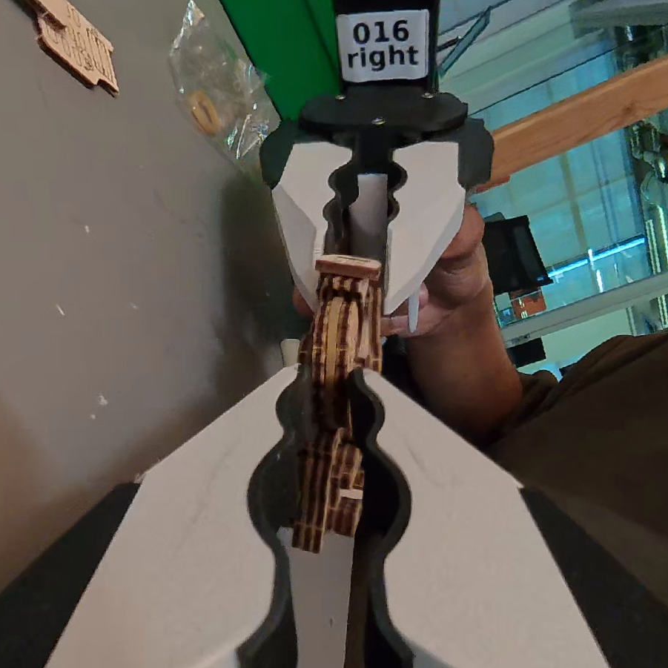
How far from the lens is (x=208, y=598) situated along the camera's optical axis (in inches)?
2.80

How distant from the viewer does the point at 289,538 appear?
217 mm

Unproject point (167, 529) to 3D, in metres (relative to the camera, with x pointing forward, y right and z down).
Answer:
(0.083, -0.024, 0.029)

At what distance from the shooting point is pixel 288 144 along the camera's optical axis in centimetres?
25.5

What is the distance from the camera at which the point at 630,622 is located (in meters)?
0.068

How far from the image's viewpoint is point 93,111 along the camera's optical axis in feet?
0.682

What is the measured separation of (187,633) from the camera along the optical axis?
66mm

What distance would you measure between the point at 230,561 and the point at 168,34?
0.291 m

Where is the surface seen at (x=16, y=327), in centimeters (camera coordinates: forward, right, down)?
(13.6, -7.1, 0.0)

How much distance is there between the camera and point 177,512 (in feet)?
0.283

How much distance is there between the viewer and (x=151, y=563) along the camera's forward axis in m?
0.077

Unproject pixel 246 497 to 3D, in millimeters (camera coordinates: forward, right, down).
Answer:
(89, -14, 26)

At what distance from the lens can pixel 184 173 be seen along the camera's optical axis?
10.26 inches
